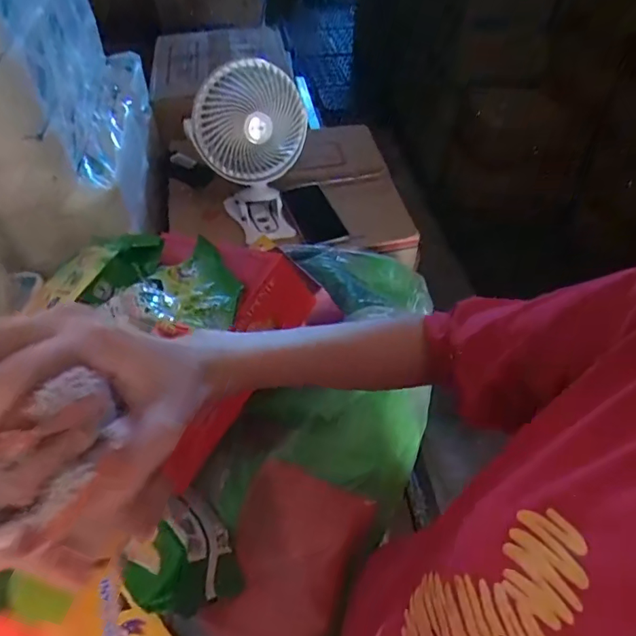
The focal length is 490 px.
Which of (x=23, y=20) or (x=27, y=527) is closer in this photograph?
(x=27, y=527)

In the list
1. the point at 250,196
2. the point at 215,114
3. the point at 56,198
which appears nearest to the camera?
the point at 56,198

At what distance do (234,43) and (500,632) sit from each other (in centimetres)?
106.5

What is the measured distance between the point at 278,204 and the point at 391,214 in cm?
25.1

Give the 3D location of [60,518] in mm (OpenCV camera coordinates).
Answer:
(-87, 68, 165)

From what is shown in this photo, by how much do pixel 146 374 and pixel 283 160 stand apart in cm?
62.4

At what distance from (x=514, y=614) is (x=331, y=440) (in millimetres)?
346

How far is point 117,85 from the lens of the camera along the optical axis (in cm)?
78.2

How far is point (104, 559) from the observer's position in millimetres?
229

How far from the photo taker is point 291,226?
0.833 m

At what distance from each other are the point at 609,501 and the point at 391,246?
0.656 metres

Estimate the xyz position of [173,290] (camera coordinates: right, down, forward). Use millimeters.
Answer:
(-154, -29, 521)

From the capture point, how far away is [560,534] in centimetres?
22.3

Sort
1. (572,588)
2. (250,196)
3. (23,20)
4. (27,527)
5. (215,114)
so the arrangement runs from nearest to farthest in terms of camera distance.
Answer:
(27,527) < (572,588) < (23,20) < (215,114) < (250,196)

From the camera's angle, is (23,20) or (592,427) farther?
(23,20)

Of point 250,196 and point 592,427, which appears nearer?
point 592,427

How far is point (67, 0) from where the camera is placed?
651mm

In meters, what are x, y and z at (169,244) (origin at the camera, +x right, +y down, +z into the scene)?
(-0.213, -0.106, 0.698)

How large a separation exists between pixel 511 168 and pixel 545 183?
62mm

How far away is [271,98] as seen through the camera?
27.20 inches

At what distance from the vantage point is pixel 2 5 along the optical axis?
0.495 m

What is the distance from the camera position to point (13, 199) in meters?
0.588

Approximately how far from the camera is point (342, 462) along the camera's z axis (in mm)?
568
